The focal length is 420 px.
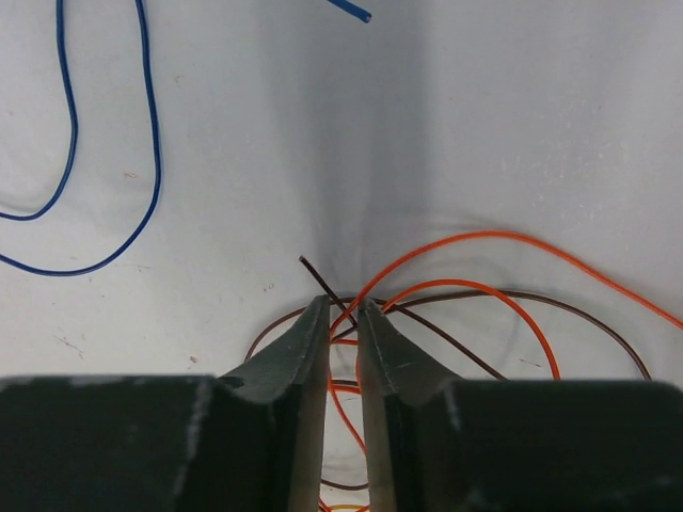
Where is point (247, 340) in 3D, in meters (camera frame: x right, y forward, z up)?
(-0.043, 0.180, -0.035)

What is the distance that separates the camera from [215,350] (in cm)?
18.7

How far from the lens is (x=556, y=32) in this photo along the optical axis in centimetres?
10.7

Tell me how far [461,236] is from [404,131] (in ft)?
0.126

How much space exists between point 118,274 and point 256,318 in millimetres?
64

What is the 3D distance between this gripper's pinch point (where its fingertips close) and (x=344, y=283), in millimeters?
10

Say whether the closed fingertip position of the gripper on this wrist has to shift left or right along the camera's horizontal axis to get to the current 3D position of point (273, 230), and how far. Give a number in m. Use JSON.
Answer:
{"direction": "left", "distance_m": 0.025}

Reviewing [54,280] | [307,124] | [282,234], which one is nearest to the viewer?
[307,124]

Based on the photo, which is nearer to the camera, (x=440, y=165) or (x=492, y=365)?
(x=440, y=165)

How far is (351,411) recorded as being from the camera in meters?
0.185

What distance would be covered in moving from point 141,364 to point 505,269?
0.172m

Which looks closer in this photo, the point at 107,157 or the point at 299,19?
the point at 299,19

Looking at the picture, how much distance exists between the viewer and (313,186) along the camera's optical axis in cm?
14.1

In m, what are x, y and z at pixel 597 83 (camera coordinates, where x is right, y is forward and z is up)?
(0.067, 0.110, 0.047)

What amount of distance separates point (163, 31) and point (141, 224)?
71 mm

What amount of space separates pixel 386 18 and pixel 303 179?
0.054 m

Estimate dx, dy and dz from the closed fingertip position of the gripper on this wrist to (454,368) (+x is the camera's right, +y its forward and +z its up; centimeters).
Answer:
(4.3, 1.3, -2.6)

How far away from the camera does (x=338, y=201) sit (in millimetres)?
141

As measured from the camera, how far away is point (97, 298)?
0.616ft

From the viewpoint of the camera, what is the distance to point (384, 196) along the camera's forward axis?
137 millimetres

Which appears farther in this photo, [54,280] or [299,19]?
[54,280]

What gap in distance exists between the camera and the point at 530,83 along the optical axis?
11.3 centimetres

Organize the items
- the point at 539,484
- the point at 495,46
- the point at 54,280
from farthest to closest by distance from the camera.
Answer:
the point at 54,280 → the point at 495,46 → the point at 539,484

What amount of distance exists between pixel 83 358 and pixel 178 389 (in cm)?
21.7

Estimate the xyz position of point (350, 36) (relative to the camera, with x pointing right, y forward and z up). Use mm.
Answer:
(1, 118, 63)

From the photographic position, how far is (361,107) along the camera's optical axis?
126 millimetres

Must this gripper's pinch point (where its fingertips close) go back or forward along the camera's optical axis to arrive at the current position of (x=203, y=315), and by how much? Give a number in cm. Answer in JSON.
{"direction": "forward", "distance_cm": 2.9}
